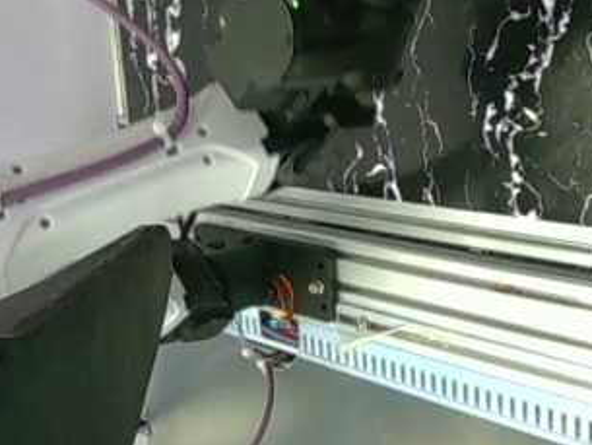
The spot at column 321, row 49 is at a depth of 16 inches.
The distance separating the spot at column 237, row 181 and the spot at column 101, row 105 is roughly 21 inches.
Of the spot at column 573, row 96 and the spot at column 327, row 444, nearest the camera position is the spot at column 573, row 96.
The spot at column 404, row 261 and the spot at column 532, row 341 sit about 5 inches from each other.
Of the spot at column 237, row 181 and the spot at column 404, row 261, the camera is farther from the spot at column 404, row 261.
